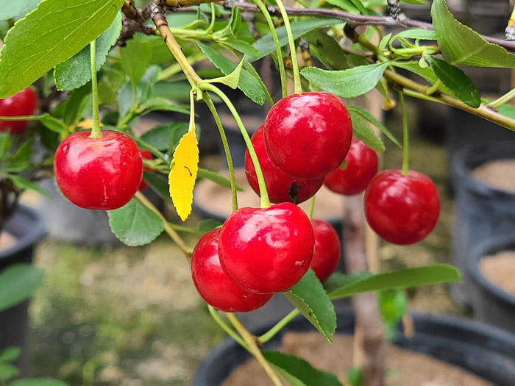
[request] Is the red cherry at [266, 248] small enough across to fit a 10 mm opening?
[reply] Nope
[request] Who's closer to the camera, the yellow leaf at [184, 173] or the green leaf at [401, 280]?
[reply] The yellow leaf
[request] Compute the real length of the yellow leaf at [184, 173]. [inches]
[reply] About 0.7 in
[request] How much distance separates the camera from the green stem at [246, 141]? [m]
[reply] About 0.189 m
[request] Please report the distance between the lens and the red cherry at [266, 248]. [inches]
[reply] About 7.5 in
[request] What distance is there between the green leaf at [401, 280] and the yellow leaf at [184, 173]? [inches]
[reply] About 4.1 in
